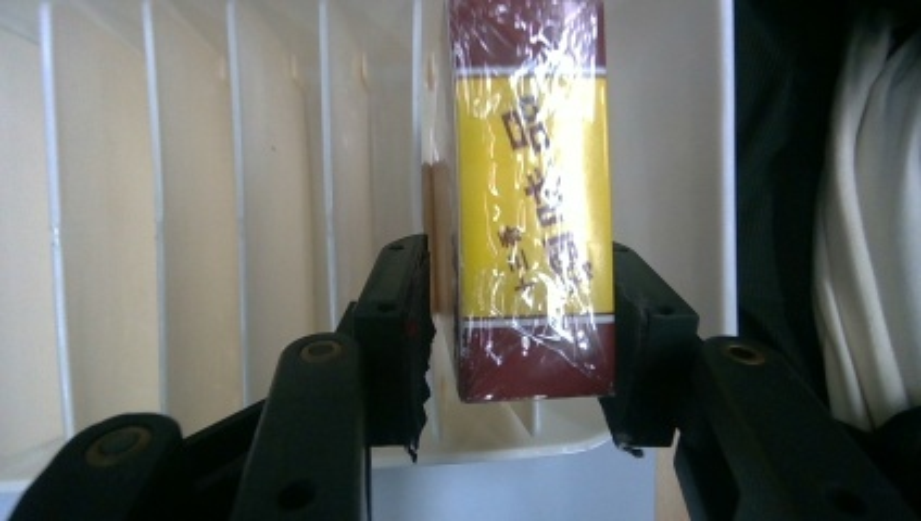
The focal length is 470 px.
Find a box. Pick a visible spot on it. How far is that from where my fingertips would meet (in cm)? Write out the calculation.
Where the fingertips would meet: at (500, 292), depth ≈ 11.4 cm
Box: at (533, 218), depth ≈ 7.2 cm
Ahead = object depth - fingertip depth = 7.2 - 11.4 = -4.2 cm
Right of the fingertips ≈ 0.1 cm
Down from the fingertips ≈ -1.4 cm
Total distance = sqrt(ahead^2 + right^2 + down^2) = sqrt((-4.2)^2 + 0.1^2 + (-1.4)^2) = 4.4 cm
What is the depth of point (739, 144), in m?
0.256
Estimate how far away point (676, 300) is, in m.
0.077
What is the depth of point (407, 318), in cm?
7.9
